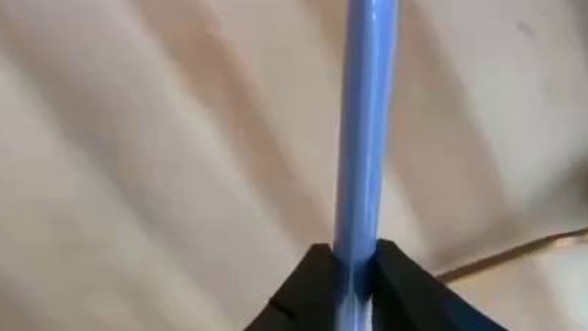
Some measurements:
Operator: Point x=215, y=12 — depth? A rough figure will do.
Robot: 14 centimetres
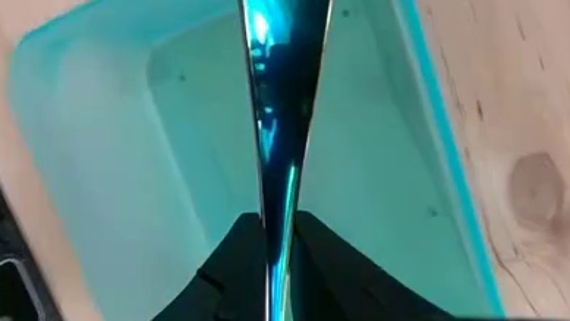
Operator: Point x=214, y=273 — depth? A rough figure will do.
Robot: 7 centimetres
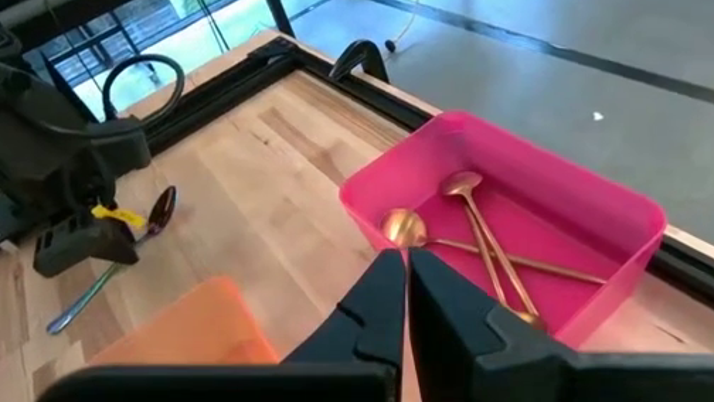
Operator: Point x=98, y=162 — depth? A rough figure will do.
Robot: 38 centimetres
